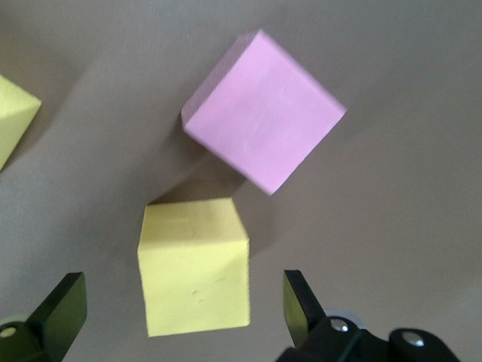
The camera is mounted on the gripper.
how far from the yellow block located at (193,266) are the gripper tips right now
roughly 0.024 meters

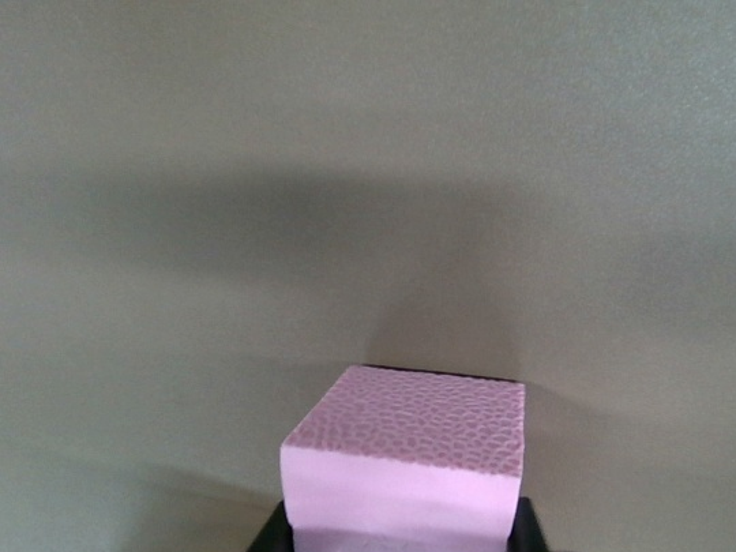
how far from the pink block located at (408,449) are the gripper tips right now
roughly 0.041 meters

